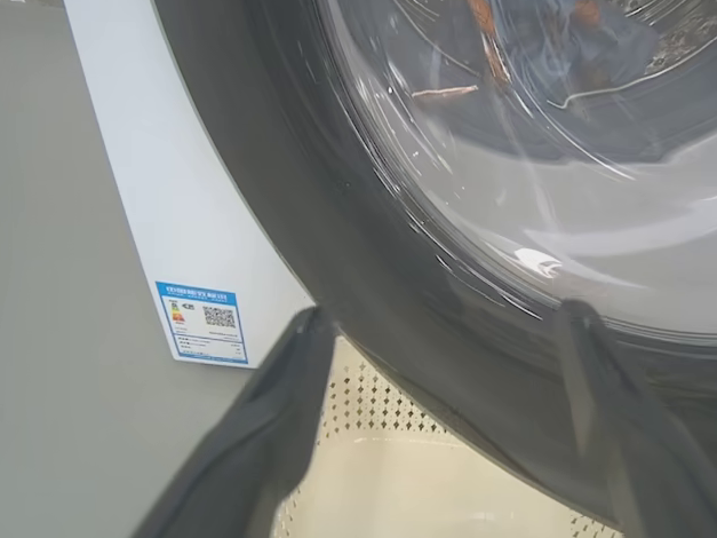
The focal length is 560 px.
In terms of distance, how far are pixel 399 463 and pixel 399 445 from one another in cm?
1.6

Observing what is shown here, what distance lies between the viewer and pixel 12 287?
60.6 cm

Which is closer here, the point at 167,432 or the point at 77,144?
the point at 167,432

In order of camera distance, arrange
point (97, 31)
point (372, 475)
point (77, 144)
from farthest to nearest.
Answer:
1. point (77, 144)
2. point (372, 475)
3. point (97, 31)

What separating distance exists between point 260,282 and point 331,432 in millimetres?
151

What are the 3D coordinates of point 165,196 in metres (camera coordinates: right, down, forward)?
(-0.127, -0.050, 0.401)

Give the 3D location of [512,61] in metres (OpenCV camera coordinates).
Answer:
(0.105, -0.142, 0.362)

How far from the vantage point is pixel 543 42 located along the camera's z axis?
356mm

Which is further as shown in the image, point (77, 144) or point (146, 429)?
point (77, 144)

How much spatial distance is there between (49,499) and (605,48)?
1.726ft

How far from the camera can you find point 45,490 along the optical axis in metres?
0.479

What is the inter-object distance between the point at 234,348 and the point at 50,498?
167mm

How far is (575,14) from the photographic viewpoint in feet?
1.141

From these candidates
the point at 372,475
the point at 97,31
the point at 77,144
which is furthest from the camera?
the point at 77,144

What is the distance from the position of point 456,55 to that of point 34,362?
0.454 metres

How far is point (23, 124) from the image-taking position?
0.777 meters

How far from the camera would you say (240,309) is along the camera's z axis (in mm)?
482

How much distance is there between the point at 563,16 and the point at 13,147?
686 millimetres

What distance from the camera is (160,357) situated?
0.562 m

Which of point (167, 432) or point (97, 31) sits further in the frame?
point (167, 432)

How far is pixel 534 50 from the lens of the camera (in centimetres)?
35.8

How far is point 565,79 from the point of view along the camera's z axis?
1.183ft

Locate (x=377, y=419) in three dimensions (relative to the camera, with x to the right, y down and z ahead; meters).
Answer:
(0.020, 0.131, 0.509)
